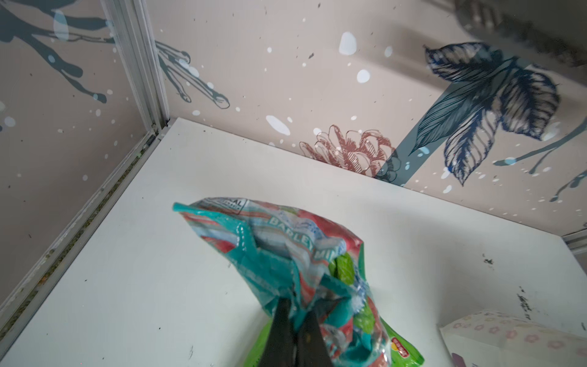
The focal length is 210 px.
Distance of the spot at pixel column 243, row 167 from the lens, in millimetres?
442 millimetres.
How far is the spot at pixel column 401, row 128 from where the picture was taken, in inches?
17.7 inches.
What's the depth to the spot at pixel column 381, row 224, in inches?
18.1 inches.
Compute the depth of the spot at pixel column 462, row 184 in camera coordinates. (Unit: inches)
21.3 inches.
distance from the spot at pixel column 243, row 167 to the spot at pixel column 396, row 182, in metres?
0.405 metres.
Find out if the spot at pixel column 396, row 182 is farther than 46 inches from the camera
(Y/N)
N.
